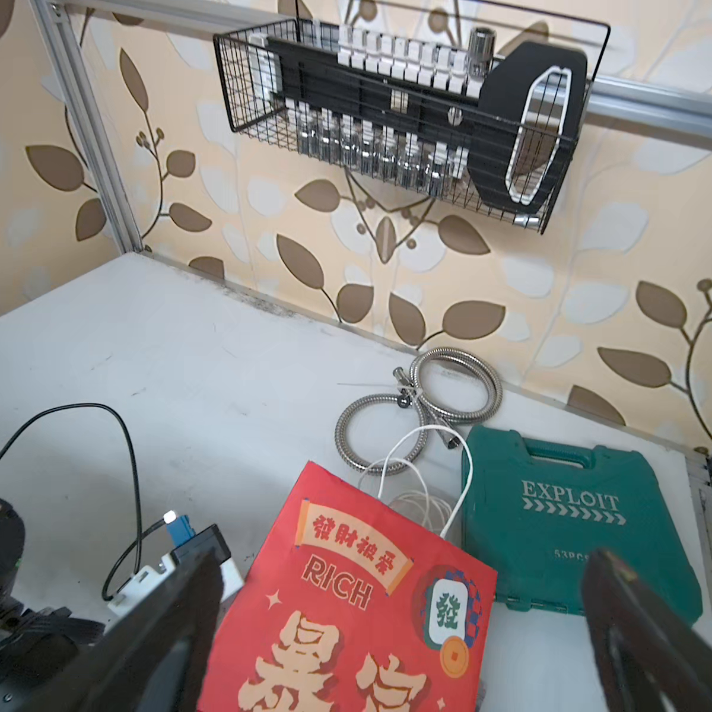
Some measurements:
Measure the sideways offset of the red paper bag near (355, 624) from the jaws. (Unit: cm) Use a full sentence.
Answer:
The sideways correction needed to align the end effector with the red paper bag near (355, 624) is 3.9 centimeters left.
How far should the fingers shift up or down, in the wrist frame, to be in line with the red paper bag near (355, 624)? (Unit: cm) Use a full sentence.
Answer:
The gripper's vertical error to the red paper bag near (355, 624), expressed in its own frame, is 23.0 centimeters down.
How far past the fingertips, in the pointing direction, is the red paper bag near (355, 624)? (Unit: cm) Use a full sentence.
Answer:
Measured along the approach axis, the fingertips are short of the red paper bag near (355, 624) by 12.6 centimeters.
